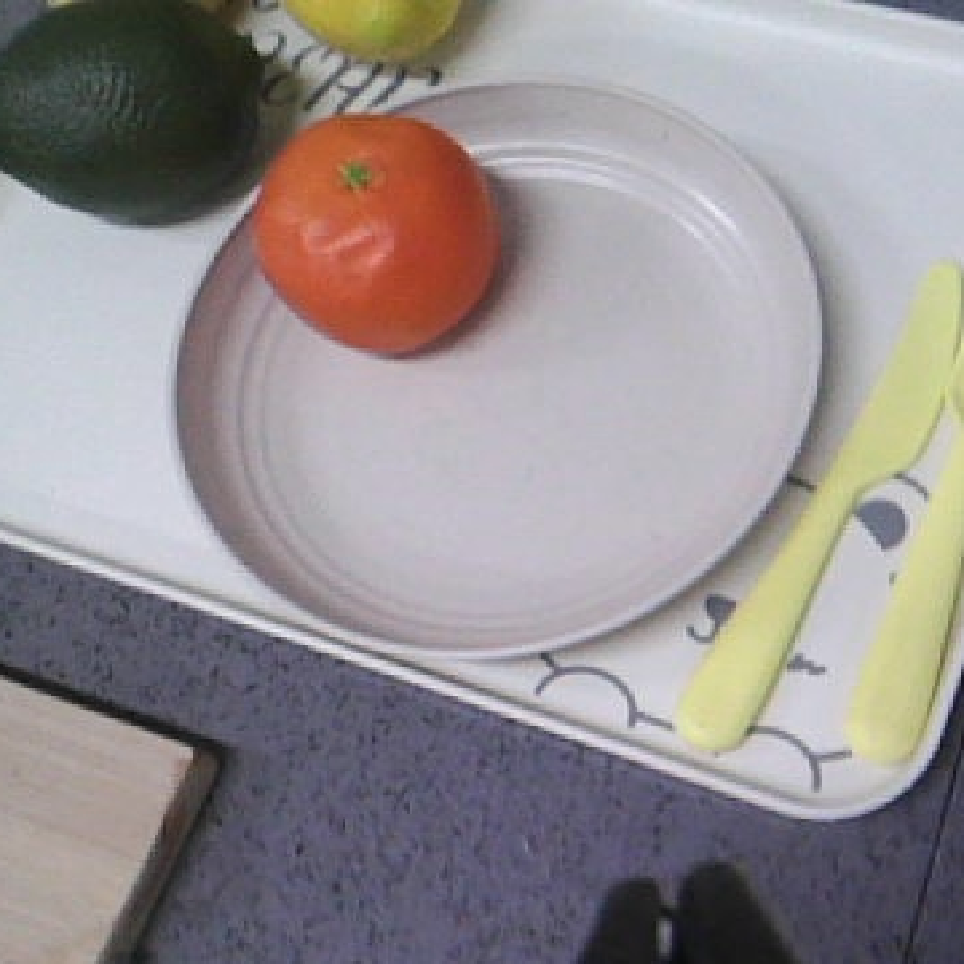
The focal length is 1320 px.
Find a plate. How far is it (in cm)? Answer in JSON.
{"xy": [496, 494], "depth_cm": 40.6}
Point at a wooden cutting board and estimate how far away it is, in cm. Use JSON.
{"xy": [4, 823], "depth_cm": 37.5}
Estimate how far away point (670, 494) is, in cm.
39.9
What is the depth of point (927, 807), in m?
0.365
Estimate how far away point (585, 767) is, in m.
0.379
